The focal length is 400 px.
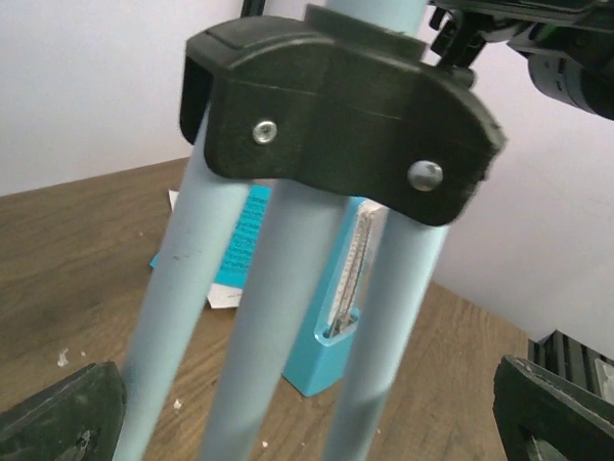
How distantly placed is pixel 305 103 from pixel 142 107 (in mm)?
672

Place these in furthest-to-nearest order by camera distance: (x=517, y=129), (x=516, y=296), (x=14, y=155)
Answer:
1. (x=516, y=296)
2. (x=517, y=129)
3. (x=14, y=155)

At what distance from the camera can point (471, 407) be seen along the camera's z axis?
460 mm

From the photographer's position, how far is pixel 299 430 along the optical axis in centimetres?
36.8

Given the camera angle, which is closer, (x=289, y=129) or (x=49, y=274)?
(x=289, y=129)

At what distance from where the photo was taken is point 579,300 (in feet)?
2.093

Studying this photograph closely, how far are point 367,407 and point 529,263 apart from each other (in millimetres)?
656

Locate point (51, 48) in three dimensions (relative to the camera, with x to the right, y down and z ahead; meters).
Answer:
(-0.322, -0.229, 0.502)

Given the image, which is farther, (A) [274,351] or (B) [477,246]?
(B) [477,246]

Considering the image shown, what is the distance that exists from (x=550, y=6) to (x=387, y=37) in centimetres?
6.9

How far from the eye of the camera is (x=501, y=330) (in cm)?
62.3

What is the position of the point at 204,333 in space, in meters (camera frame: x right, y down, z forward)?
(-0.113, 0.113, 0.435)

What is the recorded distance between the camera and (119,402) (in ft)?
0.306

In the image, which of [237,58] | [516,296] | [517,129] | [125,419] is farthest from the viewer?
[516,296]

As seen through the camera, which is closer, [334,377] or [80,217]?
[334,377]

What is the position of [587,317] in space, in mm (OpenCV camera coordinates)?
(453, 139, 639)

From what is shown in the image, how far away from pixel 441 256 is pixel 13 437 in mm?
724

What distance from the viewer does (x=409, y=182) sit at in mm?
88

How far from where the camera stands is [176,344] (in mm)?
91

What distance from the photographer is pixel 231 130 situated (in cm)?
7.5

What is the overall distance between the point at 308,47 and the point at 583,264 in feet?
2.311

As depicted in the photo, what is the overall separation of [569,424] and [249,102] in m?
0.080

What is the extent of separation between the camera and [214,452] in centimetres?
11.7
